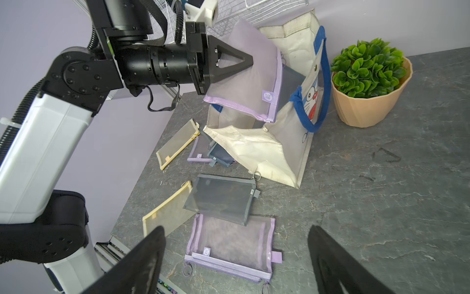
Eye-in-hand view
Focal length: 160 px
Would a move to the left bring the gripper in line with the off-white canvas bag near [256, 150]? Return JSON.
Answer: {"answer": false}
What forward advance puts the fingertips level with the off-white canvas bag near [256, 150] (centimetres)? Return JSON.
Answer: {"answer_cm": 27.1}
